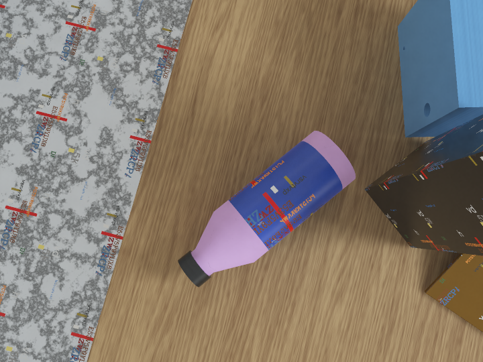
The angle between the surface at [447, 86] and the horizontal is 90 degrees.
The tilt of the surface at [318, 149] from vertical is 66 degrees.
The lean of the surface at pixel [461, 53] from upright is 90 degrees.
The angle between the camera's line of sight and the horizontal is 84 degrees.
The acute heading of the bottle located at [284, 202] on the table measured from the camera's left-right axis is 39 degrees.
